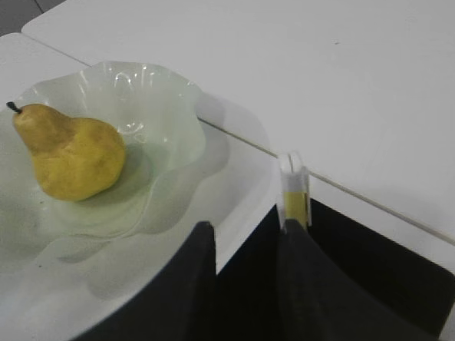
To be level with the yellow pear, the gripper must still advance 17 centimeters.
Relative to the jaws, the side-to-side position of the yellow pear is 12 centimeters to the left.
